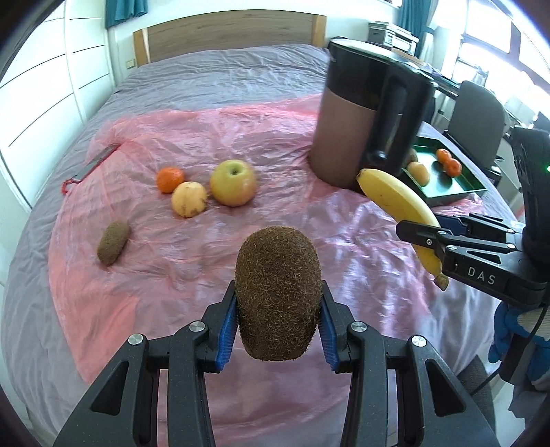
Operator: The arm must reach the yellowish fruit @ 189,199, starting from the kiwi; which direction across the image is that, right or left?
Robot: Left.
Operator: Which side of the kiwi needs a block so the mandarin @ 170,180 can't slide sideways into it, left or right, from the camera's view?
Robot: Left.
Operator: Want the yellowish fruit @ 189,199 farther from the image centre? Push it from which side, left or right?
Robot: Right.
